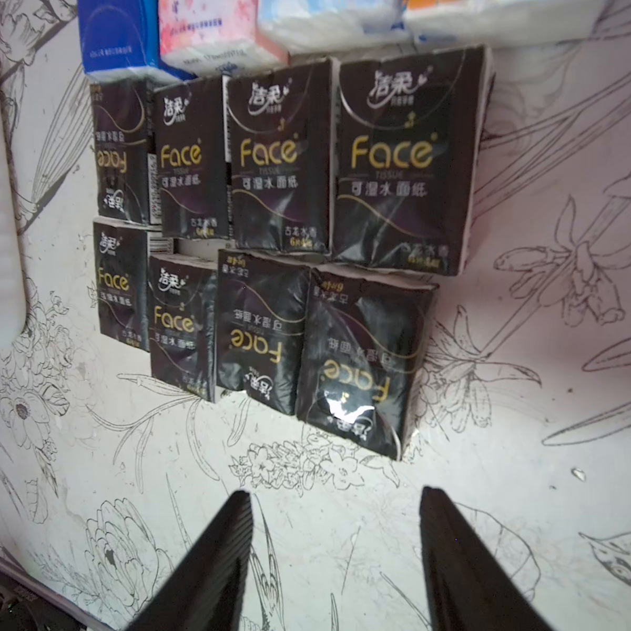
Q1. how far left-right is the black Face packet @ (262, 283) relative to the hand
Measure in inches.
A1. Left: 1.2 inches.

Q2. fingertips to the black Face packet @ (262, 283), forward component along the tool axis only? Measure in inches.
A2. 2.8 inches.

